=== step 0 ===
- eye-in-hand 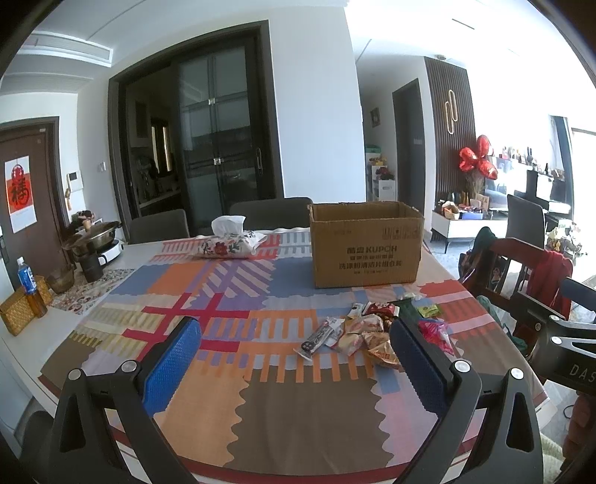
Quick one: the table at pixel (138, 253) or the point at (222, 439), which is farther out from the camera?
table at pixel (138, 253)
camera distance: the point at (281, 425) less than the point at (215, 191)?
yep
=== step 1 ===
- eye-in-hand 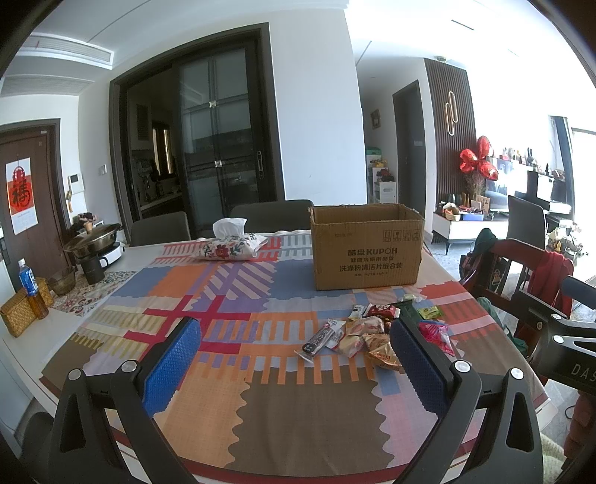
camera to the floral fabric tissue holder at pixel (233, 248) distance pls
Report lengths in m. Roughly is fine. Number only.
0.65
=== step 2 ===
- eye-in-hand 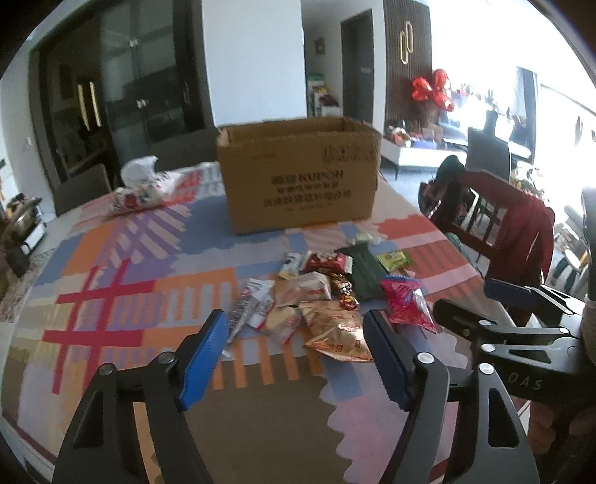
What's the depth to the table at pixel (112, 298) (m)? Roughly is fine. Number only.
0.27
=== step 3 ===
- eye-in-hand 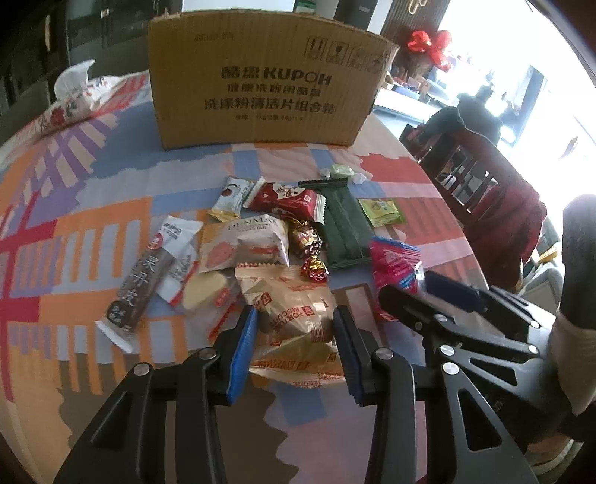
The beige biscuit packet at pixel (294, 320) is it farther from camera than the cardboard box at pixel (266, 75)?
nope
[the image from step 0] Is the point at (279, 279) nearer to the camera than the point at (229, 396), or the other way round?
point at (229, 396)
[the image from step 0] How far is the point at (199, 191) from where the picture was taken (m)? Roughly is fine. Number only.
1.71
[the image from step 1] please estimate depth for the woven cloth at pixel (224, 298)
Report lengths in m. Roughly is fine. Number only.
0.49
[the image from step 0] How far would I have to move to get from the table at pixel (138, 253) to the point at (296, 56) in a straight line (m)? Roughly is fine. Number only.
1.60
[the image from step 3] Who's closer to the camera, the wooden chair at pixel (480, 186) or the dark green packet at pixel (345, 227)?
dark green packet
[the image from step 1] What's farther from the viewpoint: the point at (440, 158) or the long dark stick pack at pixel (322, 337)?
point at (440, 158)
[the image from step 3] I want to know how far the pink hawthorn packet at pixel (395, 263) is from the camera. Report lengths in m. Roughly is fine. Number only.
0.16
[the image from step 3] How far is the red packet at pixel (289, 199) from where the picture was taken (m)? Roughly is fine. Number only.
0.17
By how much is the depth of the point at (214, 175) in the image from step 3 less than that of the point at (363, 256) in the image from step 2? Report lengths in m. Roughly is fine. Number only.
0.09
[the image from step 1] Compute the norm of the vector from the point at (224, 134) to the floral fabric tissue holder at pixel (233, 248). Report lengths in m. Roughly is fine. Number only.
1.31
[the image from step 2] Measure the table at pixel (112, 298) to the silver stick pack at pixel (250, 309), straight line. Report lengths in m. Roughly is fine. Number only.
0.23
